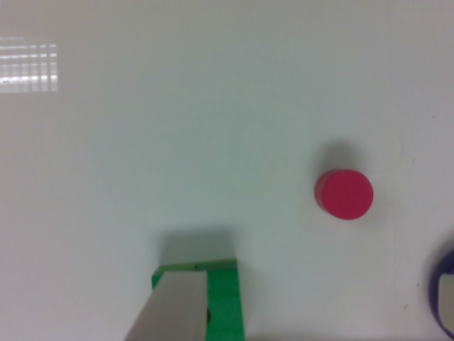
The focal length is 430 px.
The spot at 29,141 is 0 cm above the table.
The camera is 32 cm above the table.
